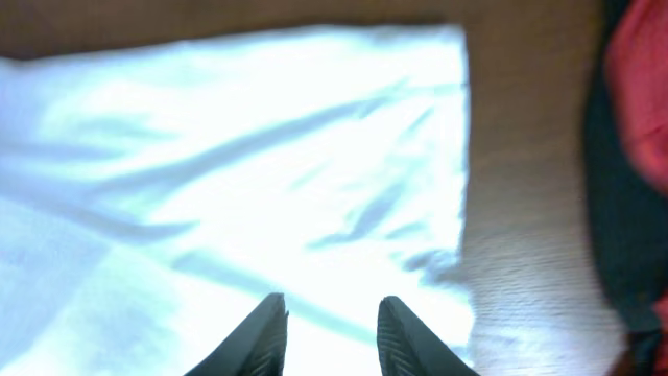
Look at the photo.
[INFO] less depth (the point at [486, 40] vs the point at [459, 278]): point at [486, 40]
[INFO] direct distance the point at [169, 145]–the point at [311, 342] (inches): 7.1
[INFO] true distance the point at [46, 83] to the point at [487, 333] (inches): 14.0
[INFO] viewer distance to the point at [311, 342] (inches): 10.3
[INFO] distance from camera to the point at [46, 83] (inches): 9.1
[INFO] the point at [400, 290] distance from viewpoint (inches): 9.4
